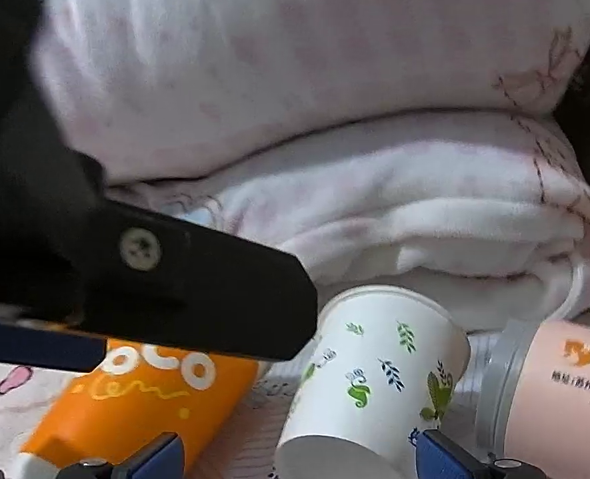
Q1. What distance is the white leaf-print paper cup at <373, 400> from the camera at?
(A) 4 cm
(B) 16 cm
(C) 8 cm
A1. (B)

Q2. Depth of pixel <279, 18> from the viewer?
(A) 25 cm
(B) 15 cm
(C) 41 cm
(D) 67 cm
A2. (A)

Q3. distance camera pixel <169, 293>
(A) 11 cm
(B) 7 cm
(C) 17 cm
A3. (B)

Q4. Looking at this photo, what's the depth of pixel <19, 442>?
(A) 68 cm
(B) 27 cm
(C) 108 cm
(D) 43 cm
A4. (B)

